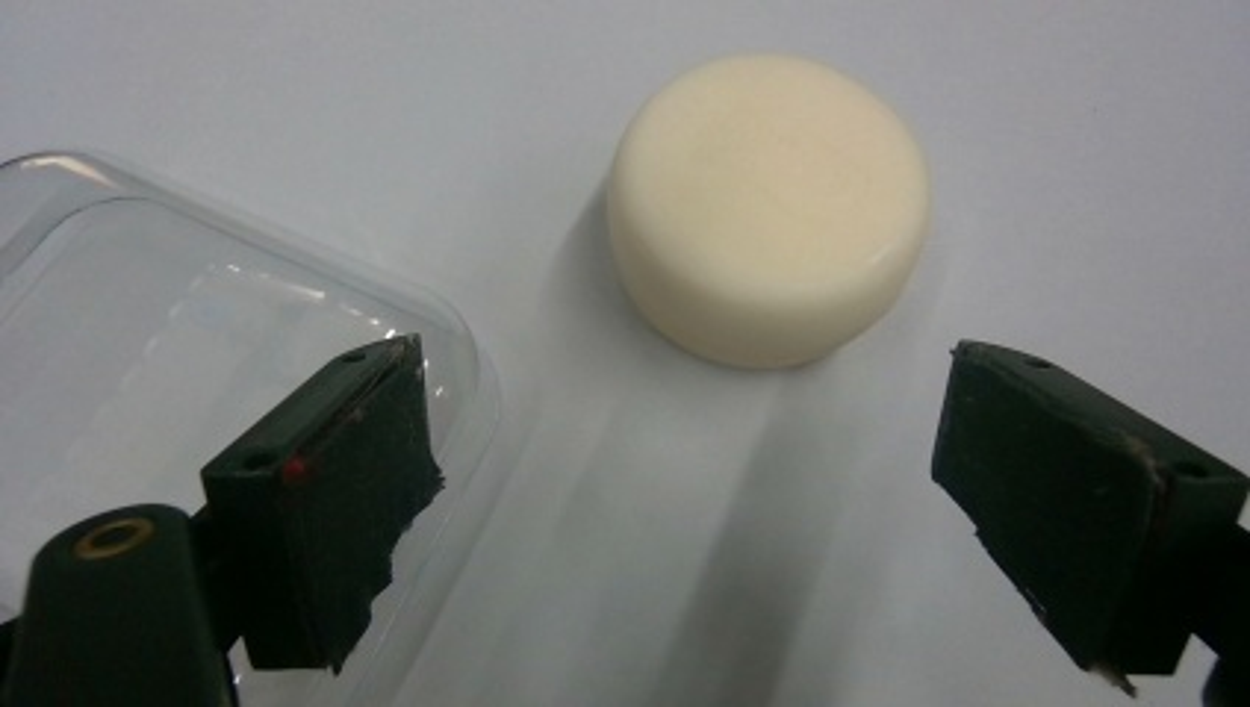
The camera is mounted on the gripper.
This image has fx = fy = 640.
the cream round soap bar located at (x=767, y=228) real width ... 6.2cm
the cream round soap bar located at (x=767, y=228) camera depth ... 12.1cm
